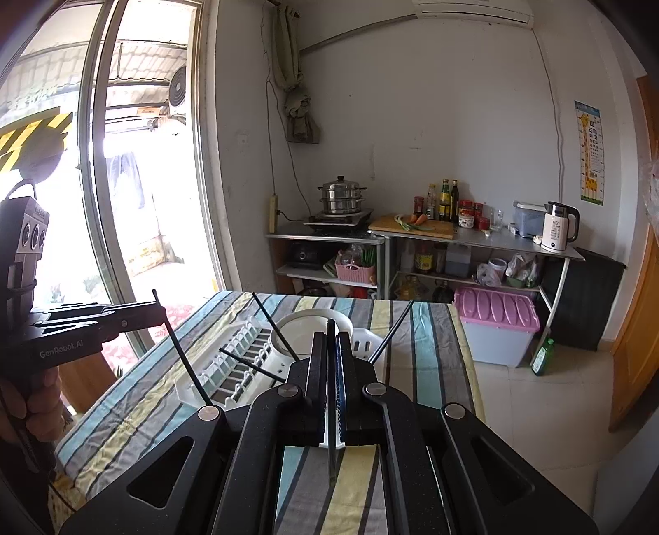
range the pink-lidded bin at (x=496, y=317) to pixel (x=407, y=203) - 0.90 metres
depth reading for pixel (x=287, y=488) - 0.25 metres
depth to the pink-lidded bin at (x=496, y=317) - 1.13 metres
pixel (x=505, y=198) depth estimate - 1.24 metres
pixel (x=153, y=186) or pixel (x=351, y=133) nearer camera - pixel (x=351, y=133)
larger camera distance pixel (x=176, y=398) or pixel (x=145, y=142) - pixel (x=145, y=142)
